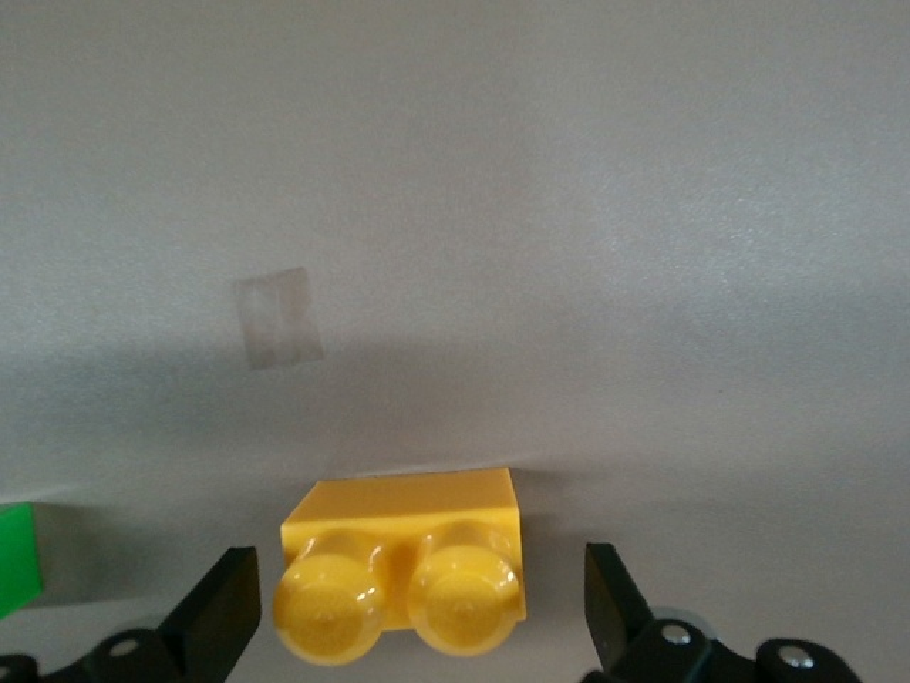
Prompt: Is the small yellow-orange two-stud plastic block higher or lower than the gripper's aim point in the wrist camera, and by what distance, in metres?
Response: 0.012m up

